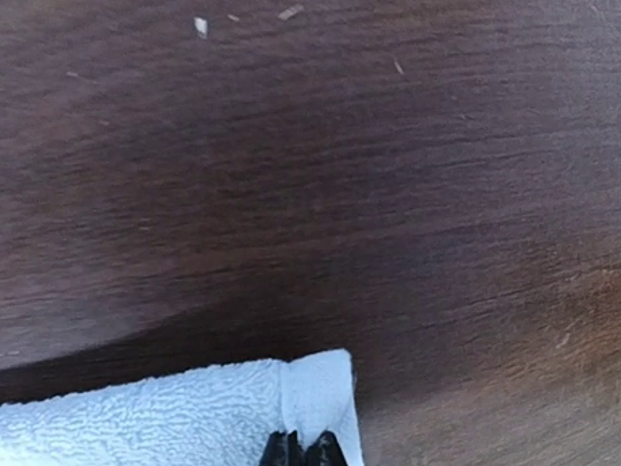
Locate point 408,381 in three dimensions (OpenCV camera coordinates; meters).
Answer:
(0.027, 0.042, 0.122)

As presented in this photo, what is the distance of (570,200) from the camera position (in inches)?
4.97

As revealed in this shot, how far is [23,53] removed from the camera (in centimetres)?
10.0

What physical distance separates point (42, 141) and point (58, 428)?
7.6cm

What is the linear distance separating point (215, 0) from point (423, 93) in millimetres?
61

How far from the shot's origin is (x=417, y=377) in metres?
0.122

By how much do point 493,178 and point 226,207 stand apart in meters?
0.074

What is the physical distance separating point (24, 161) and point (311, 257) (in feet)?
0.261

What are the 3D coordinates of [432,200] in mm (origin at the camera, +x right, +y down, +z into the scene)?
(33, -8, 119)

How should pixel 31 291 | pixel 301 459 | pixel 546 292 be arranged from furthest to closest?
pixel 546 292 → pixel 31 291 → pixel 301 459

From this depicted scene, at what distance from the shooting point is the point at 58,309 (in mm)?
107

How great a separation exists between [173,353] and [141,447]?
0.027 meters

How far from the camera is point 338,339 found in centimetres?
11.8

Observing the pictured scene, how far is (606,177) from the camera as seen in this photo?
128 mm

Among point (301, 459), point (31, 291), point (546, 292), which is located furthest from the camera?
point (546, 292)

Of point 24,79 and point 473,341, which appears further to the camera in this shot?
point 473,341

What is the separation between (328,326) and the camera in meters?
0.117

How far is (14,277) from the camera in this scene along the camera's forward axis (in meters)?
0.104

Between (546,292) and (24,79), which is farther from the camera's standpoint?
(546,292)

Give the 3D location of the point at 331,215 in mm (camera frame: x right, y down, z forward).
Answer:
(5, -4, 115)

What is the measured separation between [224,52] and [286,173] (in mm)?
35

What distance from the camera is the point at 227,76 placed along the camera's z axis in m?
0.109

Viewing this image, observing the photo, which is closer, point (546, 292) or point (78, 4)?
point (78, 4)
